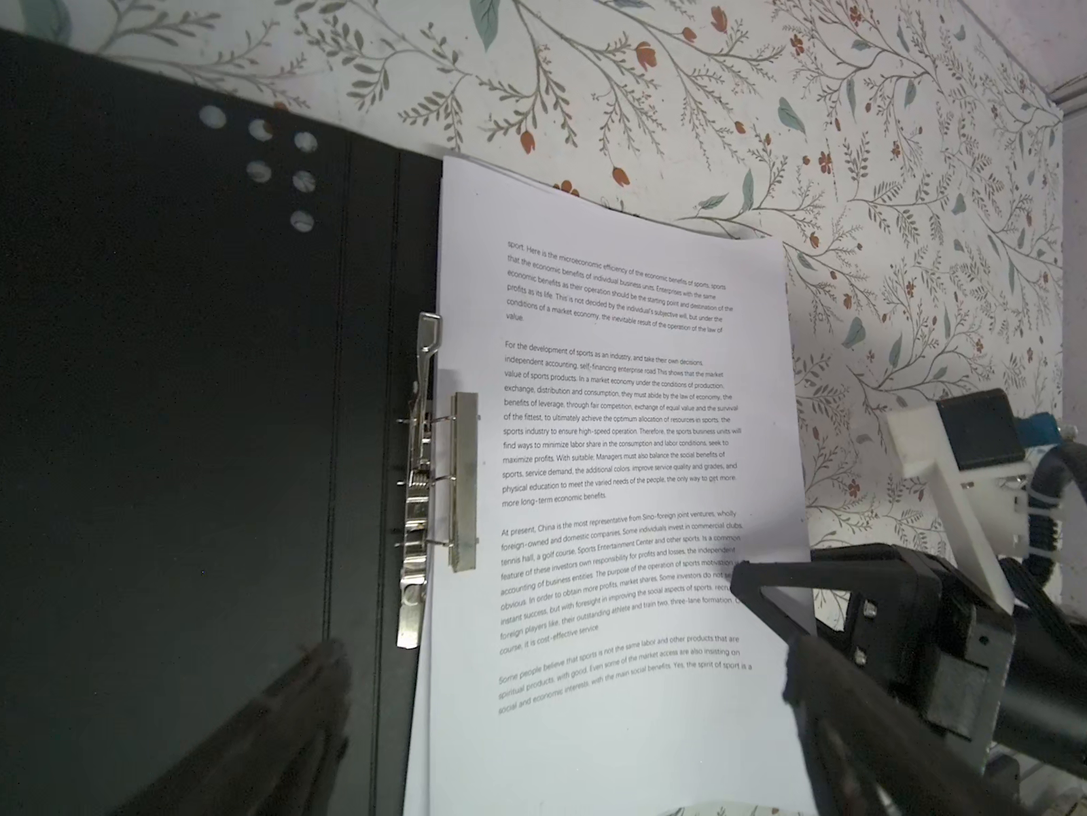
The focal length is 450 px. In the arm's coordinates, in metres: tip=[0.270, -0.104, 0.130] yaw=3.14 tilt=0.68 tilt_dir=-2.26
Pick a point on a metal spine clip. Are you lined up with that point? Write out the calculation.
Metal spine clip: at (429, 481)
Spot straight below the gripper: (456, 550)
Error right in the picture ≈ -0.009 m
Error up in the picture ≈ 0.026 m
Picture right, in the arm's axes = (cos(yaw), sin(yaw)) = (cos(3.14), sin(3.14)) = (-1.000, 0.002)
Picture up, in the arm's axes = (-sin(yaw), cos(yaw)) = (-0.002, -1.000)
Move = error right × picture right + error up × picture up = -0.009 × (-1.000, 0.002) + 0.026 × (-0.002, -1.000) = (0.009, -0.026) m
Target = tip + move = (0.270, -0.104) + (0.009, -0.026) = (0.279, -0.130) m
Length of the move = √(0.009² + (-0.026)²) = 0.028 m
Lined up (within 0.02 m)? 0.028 ≥ 0.02, so no
